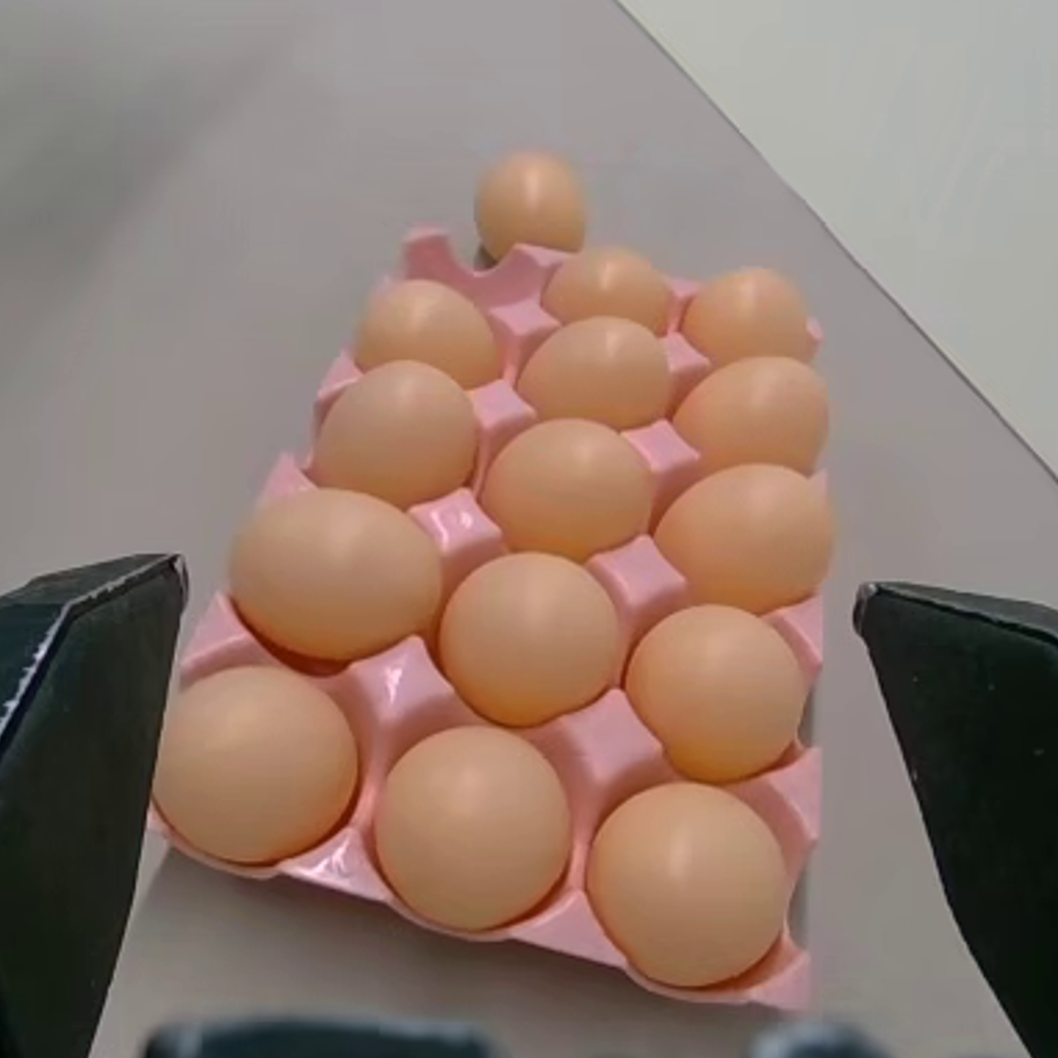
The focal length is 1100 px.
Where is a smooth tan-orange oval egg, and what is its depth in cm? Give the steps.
Location: (336, 574)
Edges: (231, 574), (441, 574)
Size in the image = 441 - 231 = 210 px
Actual size ≈ 4.7 cm
Depth = focal length * actual size / size in the image = 1100 * 4.7 / 210 = 24.6 cm
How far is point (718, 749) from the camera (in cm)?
22.7
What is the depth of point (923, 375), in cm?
38.2
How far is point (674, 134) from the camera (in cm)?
49.3
